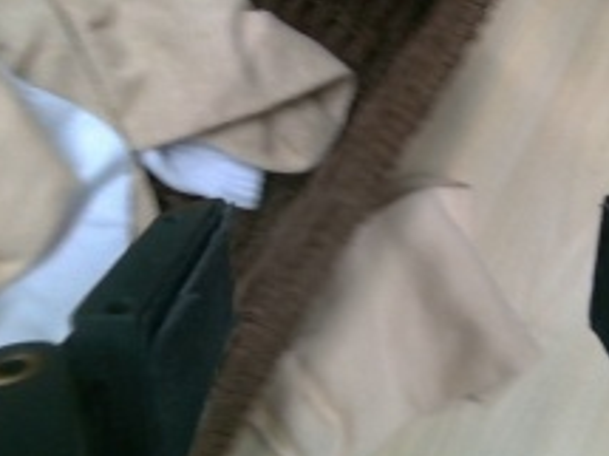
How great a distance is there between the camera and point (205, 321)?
8.8 cm

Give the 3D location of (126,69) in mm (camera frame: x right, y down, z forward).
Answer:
(-67, -61, 238)

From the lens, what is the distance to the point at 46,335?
217 mm

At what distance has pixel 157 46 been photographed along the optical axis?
238 millimetres

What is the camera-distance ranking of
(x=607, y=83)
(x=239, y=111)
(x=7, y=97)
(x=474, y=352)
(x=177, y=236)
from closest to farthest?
(x=177, y=236)
(x=7, y=97)
(x=239, y=111)
(x=474, y=352)
(x=607, y=83)

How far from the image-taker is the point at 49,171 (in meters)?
0.215

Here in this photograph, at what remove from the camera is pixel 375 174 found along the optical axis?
14.7cm

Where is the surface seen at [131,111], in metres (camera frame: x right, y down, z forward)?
(-0.065, -0.044, 0.237)

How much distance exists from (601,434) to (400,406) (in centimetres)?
9.1

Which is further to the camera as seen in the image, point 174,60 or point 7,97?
point 174,60

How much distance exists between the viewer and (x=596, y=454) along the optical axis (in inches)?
10.14

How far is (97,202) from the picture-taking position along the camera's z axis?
0.761 feet

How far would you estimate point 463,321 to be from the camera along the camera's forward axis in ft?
0.855

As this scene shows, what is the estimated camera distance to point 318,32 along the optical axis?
0.266 m

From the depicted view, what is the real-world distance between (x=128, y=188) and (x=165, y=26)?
0.063 metres

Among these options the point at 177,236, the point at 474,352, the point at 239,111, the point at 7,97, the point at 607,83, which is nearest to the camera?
the point at 177,236

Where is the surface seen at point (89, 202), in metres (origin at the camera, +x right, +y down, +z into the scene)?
(-0.078, -0.010, 0.231)

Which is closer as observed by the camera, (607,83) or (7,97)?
(7,97)

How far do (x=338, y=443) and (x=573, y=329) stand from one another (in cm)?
11.5

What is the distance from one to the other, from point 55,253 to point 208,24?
3.93 inches

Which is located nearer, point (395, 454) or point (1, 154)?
point (1, 154)

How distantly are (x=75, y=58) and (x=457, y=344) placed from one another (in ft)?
0.615

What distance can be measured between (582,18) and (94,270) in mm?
253
